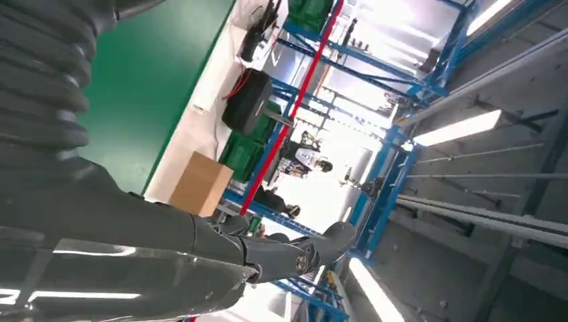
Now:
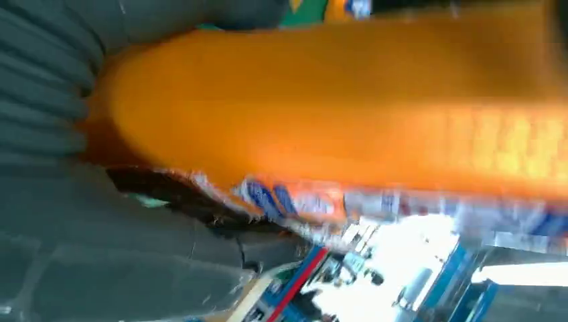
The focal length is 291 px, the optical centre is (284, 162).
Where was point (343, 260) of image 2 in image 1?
[296, 156]
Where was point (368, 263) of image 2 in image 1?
[317, 154]
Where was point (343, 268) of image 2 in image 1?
[297, 163]
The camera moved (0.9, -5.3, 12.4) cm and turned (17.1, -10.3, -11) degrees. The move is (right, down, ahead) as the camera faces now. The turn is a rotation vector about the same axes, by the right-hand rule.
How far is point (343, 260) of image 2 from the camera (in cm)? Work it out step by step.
Match in image 1: (296, 156)
Lens distortion: small
Corrected for the turn = (296, 156) rotated by (-17.1, 10.3, 11) degrees = (343, 254)
Parallax in y = 254 − 260 = -6 px, too small to triangulate
Depth by eye ≈ 380.9 cm
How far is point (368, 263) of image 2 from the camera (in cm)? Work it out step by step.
Match in image 1: (317, 154)
Lens distortion: small
Corrected for the turn = (317, 154) rotated by (-17.1, 10.3, 11) degrees = (367, 256)
Parallax in y = 256 − 263 = -7 px, too small to triangulate
Depth by eye ≈ 393.3 cm
